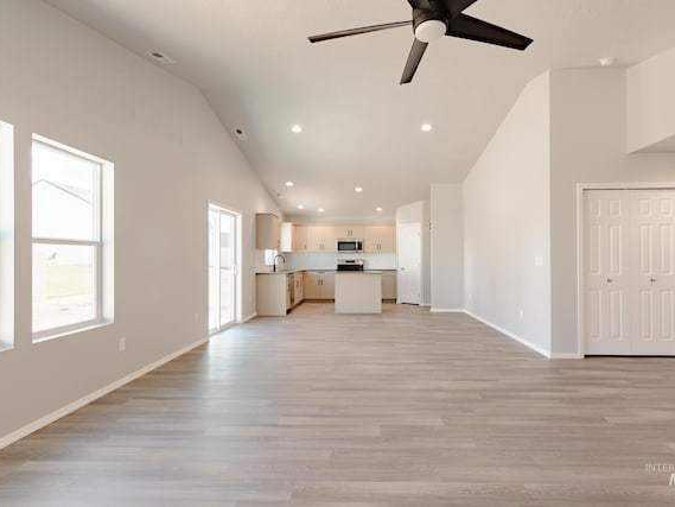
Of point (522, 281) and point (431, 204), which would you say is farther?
point (431, 204)

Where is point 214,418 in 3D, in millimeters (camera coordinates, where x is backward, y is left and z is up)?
(-2965, 909, -1222)

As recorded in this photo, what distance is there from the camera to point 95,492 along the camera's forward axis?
2069 millimetres

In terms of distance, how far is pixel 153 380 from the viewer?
3.92m

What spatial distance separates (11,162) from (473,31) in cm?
314

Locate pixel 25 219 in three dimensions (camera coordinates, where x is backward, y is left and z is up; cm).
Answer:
(-282, 215, 24)

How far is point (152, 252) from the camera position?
4389 mm

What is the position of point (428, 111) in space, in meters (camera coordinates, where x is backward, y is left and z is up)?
(-5.97, -1.40, 2.17)

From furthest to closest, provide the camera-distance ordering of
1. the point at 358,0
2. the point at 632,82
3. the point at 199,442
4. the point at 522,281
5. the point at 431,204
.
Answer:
the point at 431,204 > the point at 522,281 > the point at 632,82 > the point at 358,0 > the point at 199,442

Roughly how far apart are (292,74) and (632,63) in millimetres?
3945

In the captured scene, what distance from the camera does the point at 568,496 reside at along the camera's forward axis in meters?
1.91

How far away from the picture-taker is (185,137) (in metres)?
5.14

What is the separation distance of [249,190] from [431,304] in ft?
15.2

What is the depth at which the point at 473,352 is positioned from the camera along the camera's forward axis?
16.1ft

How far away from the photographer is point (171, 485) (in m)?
2.11

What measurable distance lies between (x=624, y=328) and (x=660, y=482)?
10.3ft

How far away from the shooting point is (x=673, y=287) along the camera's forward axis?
178 inches

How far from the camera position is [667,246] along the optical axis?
179 inches

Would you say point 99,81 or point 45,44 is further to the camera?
point 99,81

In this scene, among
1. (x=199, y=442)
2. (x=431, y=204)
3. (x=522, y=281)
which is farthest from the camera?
(x=431, y=204)

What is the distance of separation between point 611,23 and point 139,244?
199 inches

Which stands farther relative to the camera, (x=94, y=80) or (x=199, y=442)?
(x=94, y=80)

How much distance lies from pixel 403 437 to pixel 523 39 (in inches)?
105
